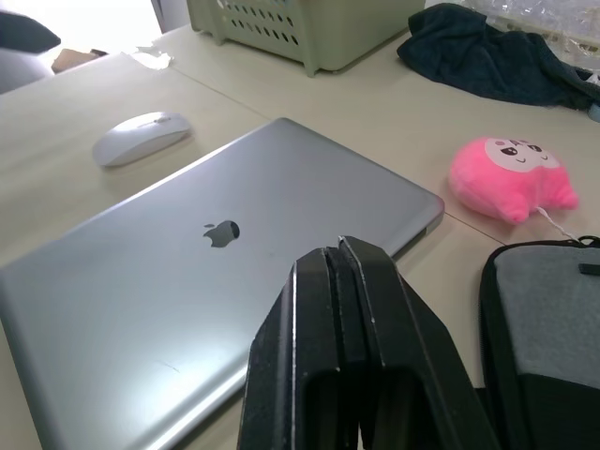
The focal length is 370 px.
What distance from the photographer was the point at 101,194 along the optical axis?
38.0 cm

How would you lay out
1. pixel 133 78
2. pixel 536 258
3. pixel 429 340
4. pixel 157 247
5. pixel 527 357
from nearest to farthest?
pixel 429 340 < pixel 527 357 < pixel 536 258 < pixel 157 247 < pixel 133 78

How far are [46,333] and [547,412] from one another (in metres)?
0.318

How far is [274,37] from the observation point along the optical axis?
21.25 inches

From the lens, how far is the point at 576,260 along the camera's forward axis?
0.829 feet

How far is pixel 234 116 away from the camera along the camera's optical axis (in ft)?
1.526

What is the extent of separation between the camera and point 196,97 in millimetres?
503

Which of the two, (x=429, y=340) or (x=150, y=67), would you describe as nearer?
(x=429, y=340)

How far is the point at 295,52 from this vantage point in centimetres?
52.8

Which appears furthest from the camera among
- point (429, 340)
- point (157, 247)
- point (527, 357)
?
point (157, 247)

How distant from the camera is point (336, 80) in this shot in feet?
1.672

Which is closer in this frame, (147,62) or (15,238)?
(15,238)

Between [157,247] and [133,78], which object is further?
[133,78]

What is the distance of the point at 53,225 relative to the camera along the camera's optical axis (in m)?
0.353

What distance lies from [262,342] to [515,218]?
0.278 metres

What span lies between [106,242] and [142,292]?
7.3 cm

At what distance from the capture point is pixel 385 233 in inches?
11.57

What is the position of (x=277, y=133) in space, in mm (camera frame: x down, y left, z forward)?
(-101, 24, 412)

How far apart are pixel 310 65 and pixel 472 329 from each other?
400 mm

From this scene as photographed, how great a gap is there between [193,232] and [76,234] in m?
0.109

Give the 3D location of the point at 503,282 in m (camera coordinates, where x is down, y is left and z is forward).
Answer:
(0.039, -0.136, 0.245)

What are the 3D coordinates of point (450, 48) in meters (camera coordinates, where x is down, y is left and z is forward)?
(-0.232, -0.199, 0.483)

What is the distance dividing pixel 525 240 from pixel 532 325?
10.2 cm
